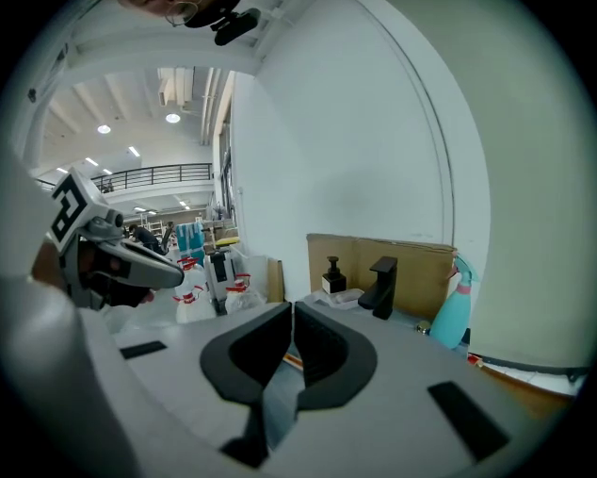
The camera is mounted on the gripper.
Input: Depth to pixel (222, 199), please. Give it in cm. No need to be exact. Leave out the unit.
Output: 444
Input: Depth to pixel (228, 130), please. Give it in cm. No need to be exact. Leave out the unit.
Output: 343
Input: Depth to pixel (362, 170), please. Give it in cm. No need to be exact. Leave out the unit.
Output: 44
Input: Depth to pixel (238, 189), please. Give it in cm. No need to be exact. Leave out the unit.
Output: 175
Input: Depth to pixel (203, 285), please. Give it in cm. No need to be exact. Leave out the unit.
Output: 107
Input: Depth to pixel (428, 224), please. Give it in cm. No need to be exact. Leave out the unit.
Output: 31
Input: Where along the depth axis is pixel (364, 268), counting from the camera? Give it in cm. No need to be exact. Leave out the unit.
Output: 47
